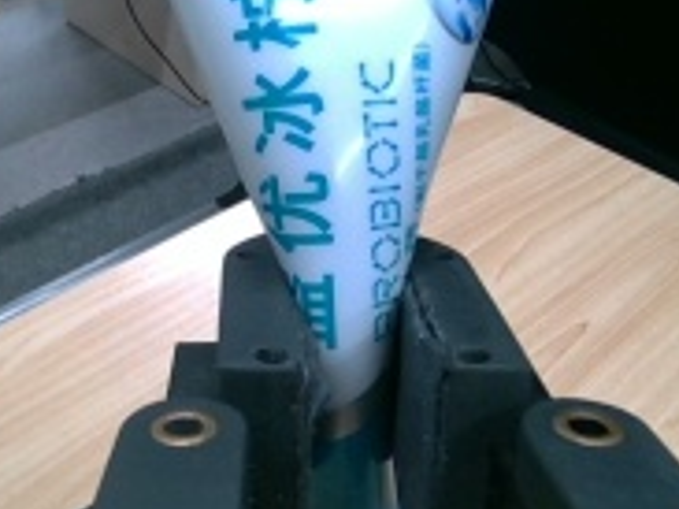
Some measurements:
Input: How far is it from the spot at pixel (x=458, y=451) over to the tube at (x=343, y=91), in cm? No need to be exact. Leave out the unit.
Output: 4
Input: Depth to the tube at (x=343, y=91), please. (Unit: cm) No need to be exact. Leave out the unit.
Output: 8
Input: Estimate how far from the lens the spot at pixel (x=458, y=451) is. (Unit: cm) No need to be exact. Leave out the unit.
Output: 8
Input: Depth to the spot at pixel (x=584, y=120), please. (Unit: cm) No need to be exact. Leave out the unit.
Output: 143
